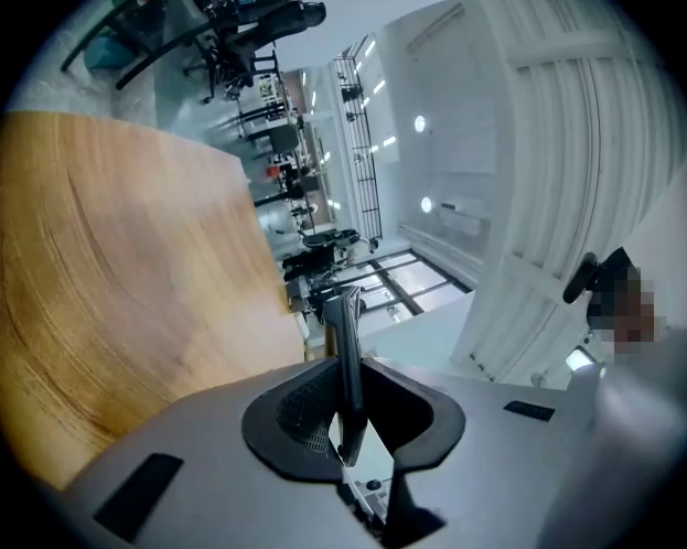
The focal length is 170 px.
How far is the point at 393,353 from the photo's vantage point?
112.01 inches

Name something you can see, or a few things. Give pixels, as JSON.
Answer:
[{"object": "calculator", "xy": [347, 348]}]

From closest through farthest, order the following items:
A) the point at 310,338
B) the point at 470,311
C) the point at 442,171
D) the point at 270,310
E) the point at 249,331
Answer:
1. the point at 249,331
2. the point at 270,310
3. the point at 470,311
4. the point at 310,338
5. the point at 442,171

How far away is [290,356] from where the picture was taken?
0.660 metres

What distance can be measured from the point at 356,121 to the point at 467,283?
6732 millimetres

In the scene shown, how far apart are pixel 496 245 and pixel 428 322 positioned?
235.7cm

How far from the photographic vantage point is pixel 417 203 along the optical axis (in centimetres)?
632.8

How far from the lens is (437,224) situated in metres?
5.664

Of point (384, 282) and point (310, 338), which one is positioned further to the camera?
point (384, 282)

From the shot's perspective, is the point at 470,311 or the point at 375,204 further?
the point at 375,204

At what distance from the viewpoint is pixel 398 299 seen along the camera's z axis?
4482mm

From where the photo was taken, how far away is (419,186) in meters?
5.944

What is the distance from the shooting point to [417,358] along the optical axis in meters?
2.647

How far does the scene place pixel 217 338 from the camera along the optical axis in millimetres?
278

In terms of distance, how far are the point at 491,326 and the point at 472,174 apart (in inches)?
181.79

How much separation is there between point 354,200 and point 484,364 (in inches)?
252.89

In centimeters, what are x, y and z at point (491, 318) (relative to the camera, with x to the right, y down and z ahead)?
(198.0, 58.3, 176.9)

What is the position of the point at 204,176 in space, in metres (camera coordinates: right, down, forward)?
(-0.369, -0.260, 0.333)
